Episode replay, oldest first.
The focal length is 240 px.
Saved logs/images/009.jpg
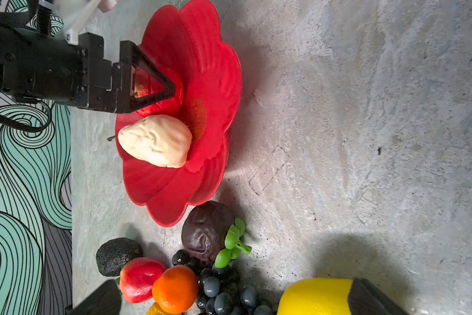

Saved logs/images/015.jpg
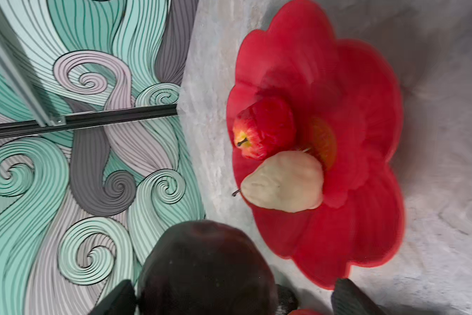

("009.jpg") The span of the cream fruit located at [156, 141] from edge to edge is 5.8 cm.
